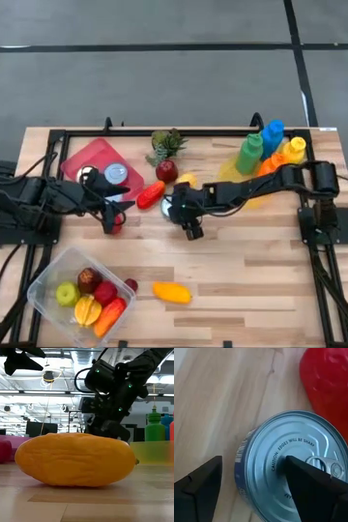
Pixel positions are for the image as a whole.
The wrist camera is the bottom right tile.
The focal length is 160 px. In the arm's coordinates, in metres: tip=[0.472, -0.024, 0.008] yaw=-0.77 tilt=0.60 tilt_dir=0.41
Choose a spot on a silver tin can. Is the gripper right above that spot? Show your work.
Silver tin can: at (277, 444)
Going straight down, the gripper lands at: (254, 462)
Offset right in the image: about 0.014 m
Offset up in the image: about 0.013 m
Image right, in the arm's axes = (cos(yaw), sin(yaw)) = (cos(-0.77), sin(-0.77)) = (0.718, -0.696)
Image up, in the arm's axes = (-sin(yaw), cos(yaw)) = (0.696, 0.718)
Move = offset right * image right + offset up * image up = 0.014 * (0.718, -0.696) + 0.013 * (0.696, 0.718) = (0.019, 0.000) m
New position = tip + move = (0.472, -0.024) + (0.019, 0.000) = (0.491, -0.024) m
Distance to move = sqrt(0.019^2 + 0.000^2) = 0.019 m
Lined up (within 0.02 m)? 0.019 < 0.02, so yes
